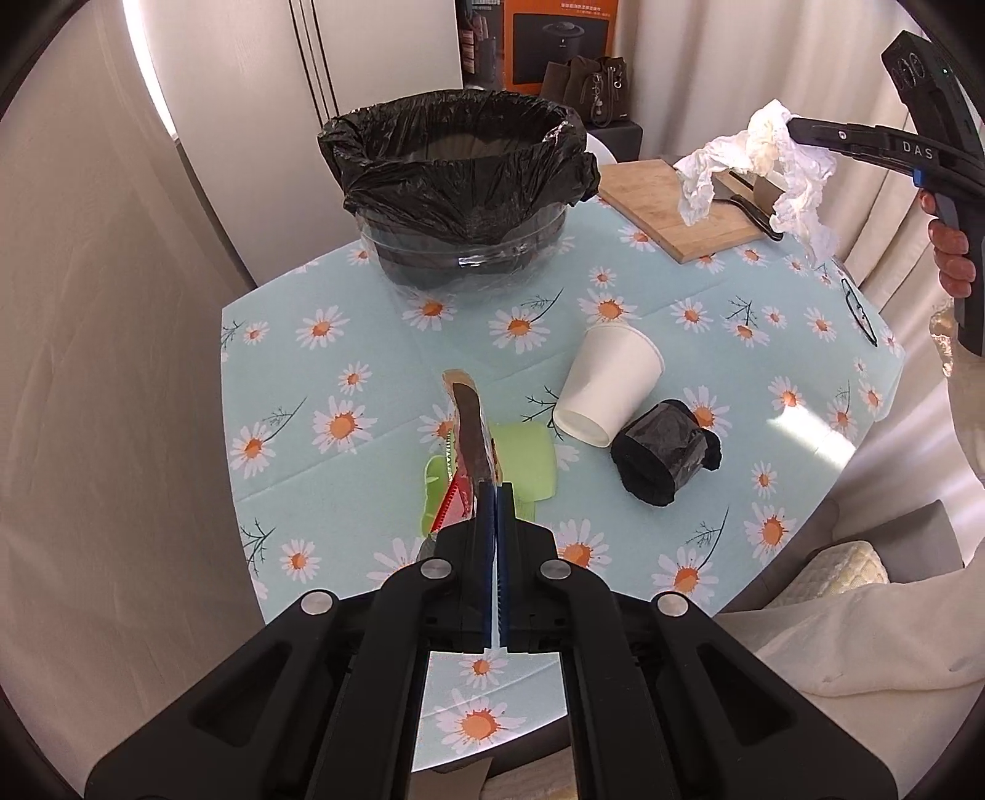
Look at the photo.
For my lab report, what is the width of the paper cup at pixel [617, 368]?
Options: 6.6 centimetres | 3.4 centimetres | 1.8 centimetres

6.6 centimetres

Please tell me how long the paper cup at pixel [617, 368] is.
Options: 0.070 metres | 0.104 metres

0.104 metres

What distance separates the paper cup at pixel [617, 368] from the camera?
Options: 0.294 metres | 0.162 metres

0.294 metres

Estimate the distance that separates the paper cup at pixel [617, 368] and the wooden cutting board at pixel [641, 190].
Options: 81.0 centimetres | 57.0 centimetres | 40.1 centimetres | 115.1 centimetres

40.1 centimetres

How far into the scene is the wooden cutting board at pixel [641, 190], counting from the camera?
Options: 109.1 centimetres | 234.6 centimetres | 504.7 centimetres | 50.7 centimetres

50.7 centimetres

